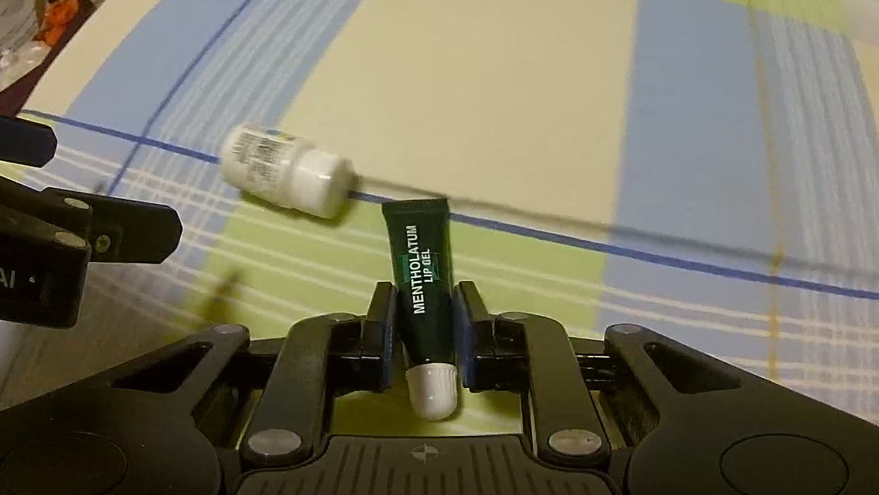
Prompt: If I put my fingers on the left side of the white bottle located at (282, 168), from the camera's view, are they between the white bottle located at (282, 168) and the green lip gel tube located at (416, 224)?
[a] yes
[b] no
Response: b

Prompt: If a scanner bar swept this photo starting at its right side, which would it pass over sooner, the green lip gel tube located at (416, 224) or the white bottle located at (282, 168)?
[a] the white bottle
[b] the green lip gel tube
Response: b

